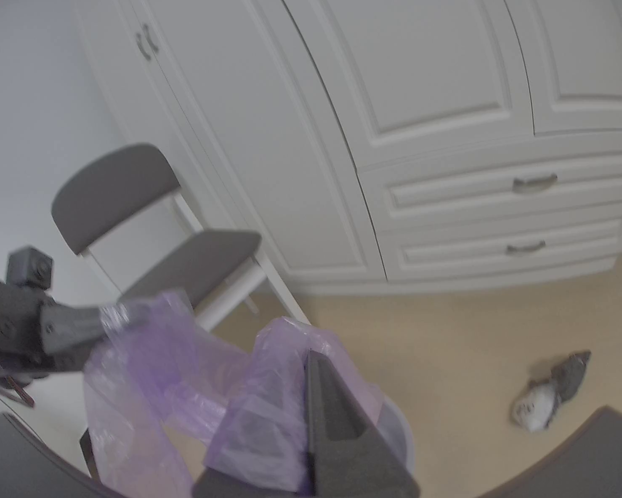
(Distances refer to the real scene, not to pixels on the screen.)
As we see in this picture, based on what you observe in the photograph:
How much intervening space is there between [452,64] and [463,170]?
21.3cm

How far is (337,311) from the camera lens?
30.04 inches

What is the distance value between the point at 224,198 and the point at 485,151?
722 millimetres

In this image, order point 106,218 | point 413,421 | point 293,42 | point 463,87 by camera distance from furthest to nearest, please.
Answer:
1. point 106,218
2. point 413,421
3. point 293,42
4. point 463,87

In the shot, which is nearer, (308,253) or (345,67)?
(345,67)

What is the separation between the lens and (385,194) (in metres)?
0.49

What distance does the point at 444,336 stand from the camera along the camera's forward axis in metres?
0.53

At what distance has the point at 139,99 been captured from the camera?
1.678 ft

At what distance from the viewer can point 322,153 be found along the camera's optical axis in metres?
0.48

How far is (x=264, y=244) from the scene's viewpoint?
2.492 ft

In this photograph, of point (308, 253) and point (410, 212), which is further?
point (308, 253)

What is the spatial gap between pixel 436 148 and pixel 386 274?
0.39 meters

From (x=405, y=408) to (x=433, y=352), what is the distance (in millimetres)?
165

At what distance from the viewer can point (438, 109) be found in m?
0.34

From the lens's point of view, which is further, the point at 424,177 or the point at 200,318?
the point at 424,177

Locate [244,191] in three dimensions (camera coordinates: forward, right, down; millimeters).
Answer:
(634, -202, -173)

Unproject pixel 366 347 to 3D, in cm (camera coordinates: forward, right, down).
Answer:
(60.4, 16.5, 28.9)

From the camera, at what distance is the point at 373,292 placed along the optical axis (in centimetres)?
74.5

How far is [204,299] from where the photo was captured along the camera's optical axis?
0.37 meters

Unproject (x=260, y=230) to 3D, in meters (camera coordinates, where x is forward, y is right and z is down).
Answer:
(0.718, -0.168, -0.061)

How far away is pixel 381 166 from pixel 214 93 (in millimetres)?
456

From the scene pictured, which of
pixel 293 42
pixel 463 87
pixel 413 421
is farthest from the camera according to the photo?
pixel 413 421

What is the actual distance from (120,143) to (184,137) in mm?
454
